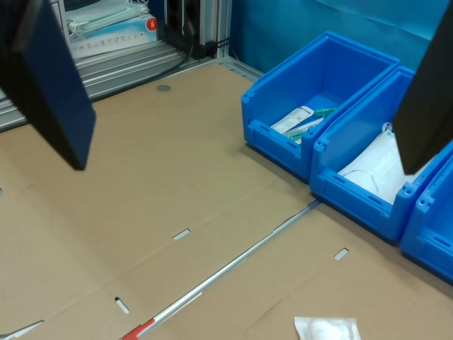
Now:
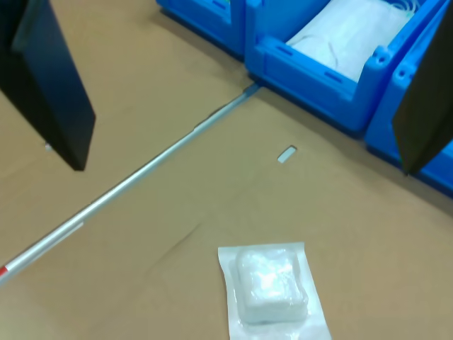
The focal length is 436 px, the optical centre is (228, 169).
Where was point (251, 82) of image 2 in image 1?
[313, 199]
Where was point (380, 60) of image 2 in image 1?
[407, 192]
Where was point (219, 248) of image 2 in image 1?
[295, 317]
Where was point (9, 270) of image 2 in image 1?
[156, 320]
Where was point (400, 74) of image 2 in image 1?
[421, 202]
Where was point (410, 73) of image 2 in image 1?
[428, 202]
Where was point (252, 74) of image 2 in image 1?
[314, 193]
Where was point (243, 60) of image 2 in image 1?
[307, 183]
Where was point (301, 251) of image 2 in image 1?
[354, 324]
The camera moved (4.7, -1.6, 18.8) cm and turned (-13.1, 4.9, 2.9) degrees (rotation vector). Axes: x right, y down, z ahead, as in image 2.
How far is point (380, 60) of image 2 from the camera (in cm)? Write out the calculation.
Same point in image 1: (407, 192)
Lens distortion: small
Without the rotation = (407, 192) rotated by (13.1, -4.9, -2.9) degrees = (366, 84)
Parallax in y = 84 - 60 = 24 px
Pixels from centre = 84 - 169 = -85 px
Depth = (focal length * move down - pixels from centre * move ahead) / parallax = (436 * (-1.6) - (-85) * 18.8) / 24 = (-697.6 - (-1598)) / 24 = 900.4 / 24 = 37.5 cm
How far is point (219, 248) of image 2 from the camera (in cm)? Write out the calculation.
Same point in image 1: (295, 317)
Lens distortion: small
Without the rotation = (295, 317) rotated by (13.1, -4.9, -2.9) degrees = (259, 209)
Parallax in x = 259 - 219 = 40 px
Pixels from centre = 259 - 228 = 31 px
Depth = (focal length * move right - pixels from centre * move ahead) / parallax = (436 * 4.7 - 31 * 18.8) / 40 = (2049.2 - 582.8) / 40 = 1466.4 / 40 = 36.7 cm
